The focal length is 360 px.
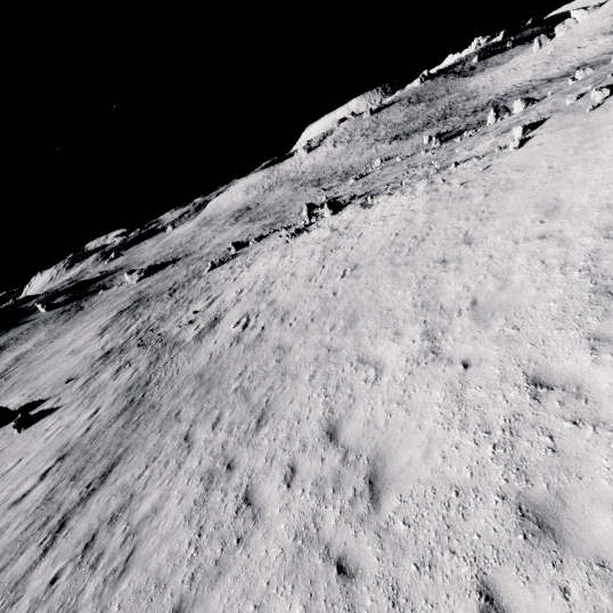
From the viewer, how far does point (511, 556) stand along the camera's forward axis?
14.5 ft

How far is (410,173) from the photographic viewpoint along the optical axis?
26.4 meters

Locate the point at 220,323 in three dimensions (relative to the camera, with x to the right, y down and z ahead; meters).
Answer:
(-4.69, 0.89, 19.60)

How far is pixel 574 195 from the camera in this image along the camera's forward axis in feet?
31.2

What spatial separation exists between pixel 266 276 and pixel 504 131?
599 inches

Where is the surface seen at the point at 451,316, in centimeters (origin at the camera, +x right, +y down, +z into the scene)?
(338, 22, 868)

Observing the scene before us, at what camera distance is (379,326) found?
10259mm

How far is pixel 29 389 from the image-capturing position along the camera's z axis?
31458mm

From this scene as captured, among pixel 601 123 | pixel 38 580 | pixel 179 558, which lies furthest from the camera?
pixel 601 123

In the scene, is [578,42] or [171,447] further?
[578,42]

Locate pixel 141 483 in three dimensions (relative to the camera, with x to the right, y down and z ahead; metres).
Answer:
(-4.64, 4.97, 10.11)

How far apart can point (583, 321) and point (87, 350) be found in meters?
38.6

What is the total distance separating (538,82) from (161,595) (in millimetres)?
72904

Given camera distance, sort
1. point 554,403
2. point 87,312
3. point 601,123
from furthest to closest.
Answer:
point 87,312
point 601,123
point 554,403

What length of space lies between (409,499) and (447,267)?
6.87 metres

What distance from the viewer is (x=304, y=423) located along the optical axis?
859cm

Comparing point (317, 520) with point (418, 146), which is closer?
point (317, 520)

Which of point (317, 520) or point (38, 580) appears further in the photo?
point (38, 580)

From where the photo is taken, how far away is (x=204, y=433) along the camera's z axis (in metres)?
10.6

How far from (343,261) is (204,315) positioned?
10694mm

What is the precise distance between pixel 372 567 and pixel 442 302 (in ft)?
20.2

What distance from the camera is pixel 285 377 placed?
10839 mm

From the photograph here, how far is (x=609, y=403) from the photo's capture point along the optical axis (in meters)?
5.13
